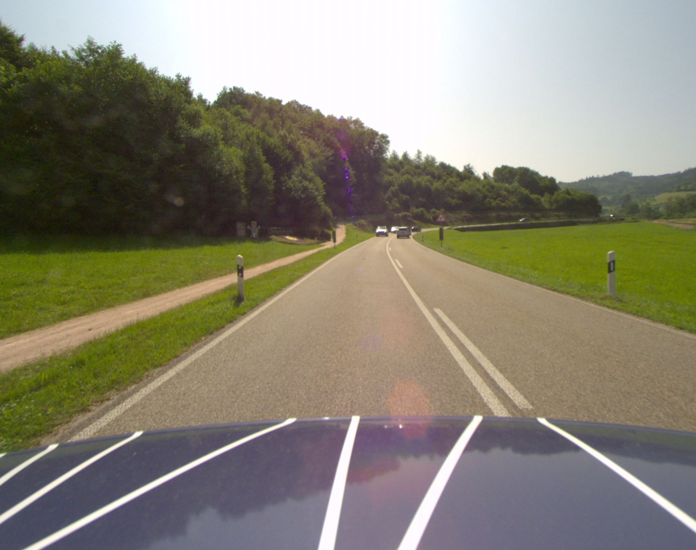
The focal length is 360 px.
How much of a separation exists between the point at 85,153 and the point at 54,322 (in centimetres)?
2488

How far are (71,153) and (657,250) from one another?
4032 centimetres

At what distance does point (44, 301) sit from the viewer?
8.92 meters

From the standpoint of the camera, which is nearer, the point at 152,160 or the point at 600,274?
the point at 600,274

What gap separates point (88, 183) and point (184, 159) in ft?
24.1

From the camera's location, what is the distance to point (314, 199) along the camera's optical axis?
46993 millimetres

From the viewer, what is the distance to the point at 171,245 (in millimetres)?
26511

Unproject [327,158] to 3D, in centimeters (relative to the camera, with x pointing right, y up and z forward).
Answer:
(-429, 2466, 7442)

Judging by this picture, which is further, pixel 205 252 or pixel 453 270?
pixel 205 252

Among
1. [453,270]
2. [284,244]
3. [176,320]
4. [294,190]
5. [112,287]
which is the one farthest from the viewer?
[294,190]

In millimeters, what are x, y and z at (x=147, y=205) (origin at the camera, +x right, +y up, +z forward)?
(-15451, 5403, 27800)

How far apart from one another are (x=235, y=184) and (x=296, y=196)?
10958 millimetres

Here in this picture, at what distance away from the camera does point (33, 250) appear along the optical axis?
20.3 meters

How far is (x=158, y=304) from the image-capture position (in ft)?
31.4

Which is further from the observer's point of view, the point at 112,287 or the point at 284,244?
the point at 284,244

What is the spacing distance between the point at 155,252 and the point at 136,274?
10.7 m

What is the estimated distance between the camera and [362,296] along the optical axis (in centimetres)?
945

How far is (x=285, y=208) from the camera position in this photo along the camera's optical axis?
4551 centimetres

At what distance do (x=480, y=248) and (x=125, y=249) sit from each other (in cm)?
2774

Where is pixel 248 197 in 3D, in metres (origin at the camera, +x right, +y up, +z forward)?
(-10.52, 8.30, 37.76)

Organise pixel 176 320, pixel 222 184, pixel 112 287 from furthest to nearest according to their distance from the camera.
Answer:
1. pixel 222 184
2. pixel 112 287
3. pixel 176 320

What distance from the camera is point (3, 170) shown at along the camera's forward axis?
860 inches

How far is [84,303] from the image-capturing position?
838 centimetres
